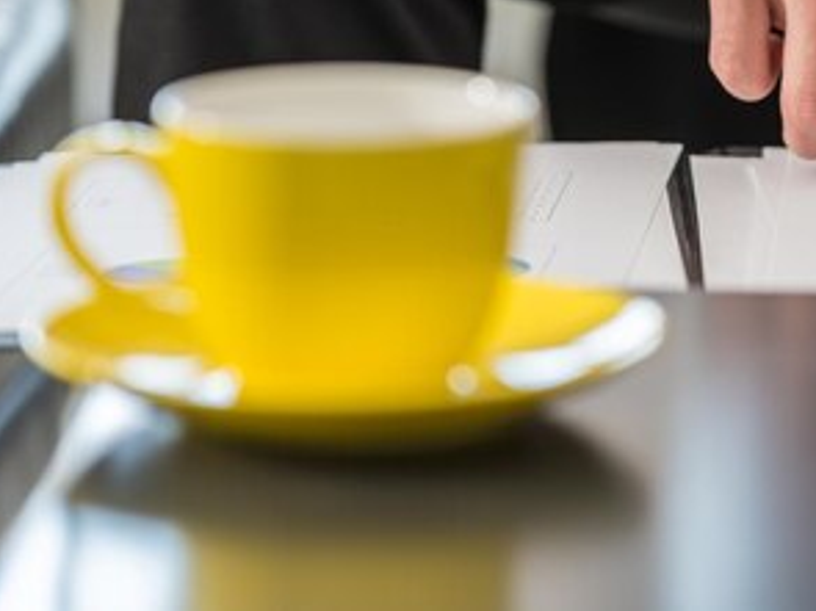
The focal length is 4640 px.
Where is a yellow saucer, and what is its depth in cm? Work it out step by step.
Location: (435, 416)
Edge pixels: (48, 371), (656, 344)
Apparent size = √((656 − 48)² + (371 − 344)²) = 609 px
True size ≈ 14.8 cm
Depth = focal length × true size / apparent size = 4640 × 14.8 / 609 = 112.8 cm
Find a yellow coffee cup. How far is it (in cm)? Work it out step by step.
Location: (325, 219)
Edge pixels: (53, 214), (507, 225)
Apparent size = √((507 − 53)² + (225 − 214)²) = 454 px
True size ≈ 10.8 cm
Depth = focal length × true size / apparent size = 4640 × 10.8 / 454 = 110.4 cm
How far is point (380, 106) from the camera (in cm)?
113.7
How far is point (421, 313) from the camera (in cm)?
110.3
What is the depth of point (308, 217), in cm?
108.8
